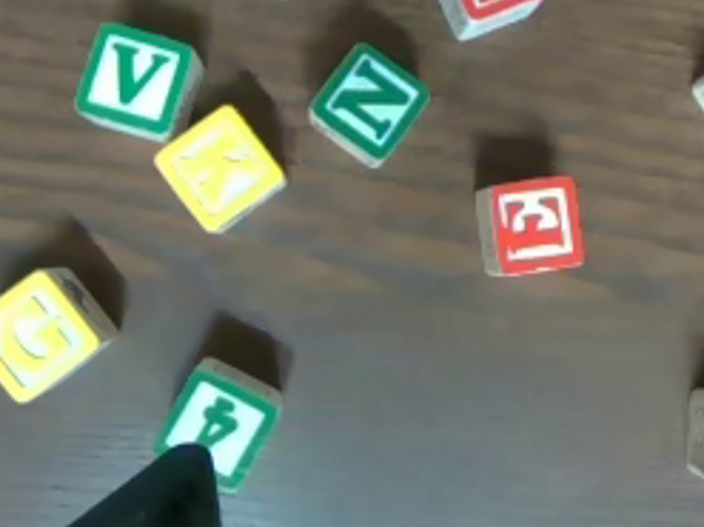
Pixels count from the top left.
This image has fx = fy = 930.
Input: How wide must the gripper open to fit around the yellow block near (220, 169)? I need it in inches. Format: JSON
Output: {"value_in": 1.2}
Input: Calculate the distance from the yellow block near (220, 169) to the yellow-faced wooden cube near (44, 329). I need it in inches. Format: JSON
Output: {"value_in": 2.8}
